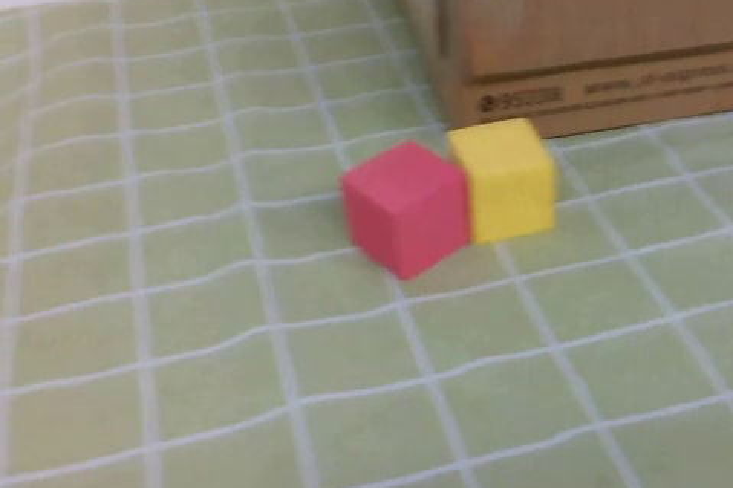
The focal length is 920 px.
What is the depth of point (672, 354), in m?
0.343
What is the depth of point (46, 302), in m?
0.370
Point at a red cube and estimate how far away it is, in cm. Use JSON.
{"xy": [406, 199], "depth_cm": 35.8}
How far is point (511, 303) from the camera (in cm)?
36.5
